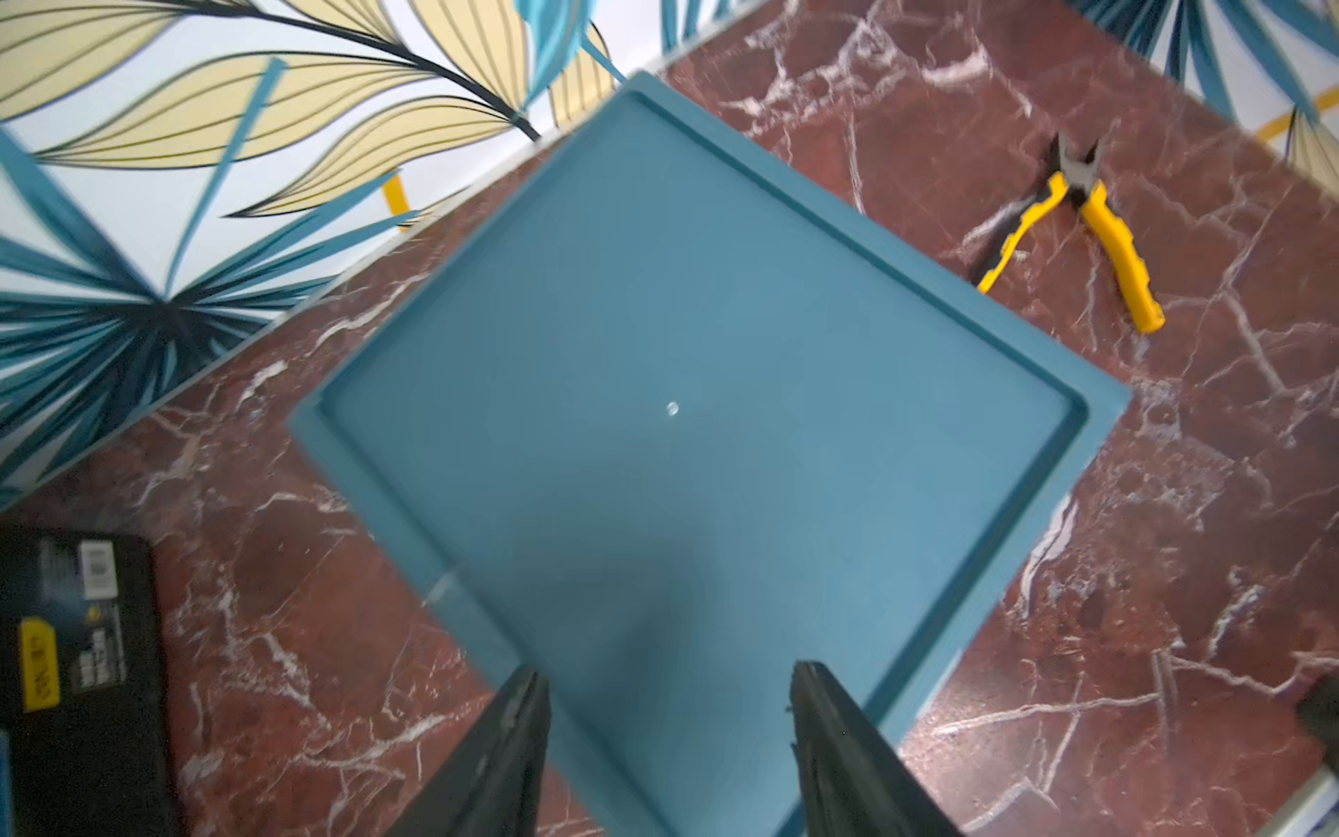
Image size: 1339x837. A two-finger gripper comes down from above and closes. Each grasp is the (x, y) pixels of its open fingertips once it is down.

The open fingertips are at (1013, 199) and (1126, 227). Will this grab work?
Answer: Yes

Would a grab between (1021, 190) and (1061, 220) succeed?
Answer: Yes

